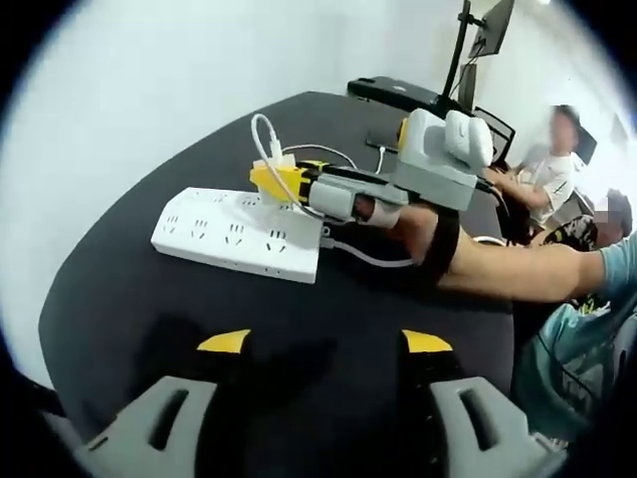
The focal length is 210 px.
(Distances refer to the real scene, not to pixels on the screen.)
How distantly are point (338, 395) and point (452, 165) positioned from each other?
0.201m

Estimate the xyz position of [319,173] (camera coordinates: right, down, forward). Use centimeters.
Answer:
(0.0, -5.2, 16.4)

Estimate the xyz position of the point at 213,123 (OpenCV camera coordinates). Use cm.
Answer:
(-26.8, -29.5, 43.5)

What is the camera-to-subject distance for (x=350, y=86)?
109.5cm

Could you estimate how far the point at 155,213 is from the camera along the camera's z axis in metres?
0.257

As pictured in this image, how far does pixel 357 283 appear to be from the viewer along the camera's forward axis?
0.705ft

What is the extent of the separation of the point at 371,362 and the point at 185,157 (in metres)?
0.482

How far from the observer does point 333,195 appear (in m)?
0.149

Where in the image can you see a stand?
(457, 56)

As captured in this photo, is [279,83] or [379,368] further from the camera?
[279,83]

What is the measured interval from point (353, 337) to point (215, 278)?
152 millimetres

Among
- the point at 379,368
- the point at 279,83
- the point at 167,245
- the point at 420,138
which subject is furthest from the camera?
the point at 279,83

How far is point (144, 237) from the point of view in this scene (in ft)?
0.748

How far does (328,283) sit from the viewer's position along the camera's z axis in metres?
0.213

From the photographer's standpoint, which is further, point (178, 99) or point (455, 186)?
point (178, 99)

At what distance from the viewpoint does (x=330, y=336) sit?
0.178 meters

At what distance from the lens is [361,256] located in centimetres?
23.4

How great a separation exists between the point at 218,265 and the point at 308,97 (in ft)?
2.376
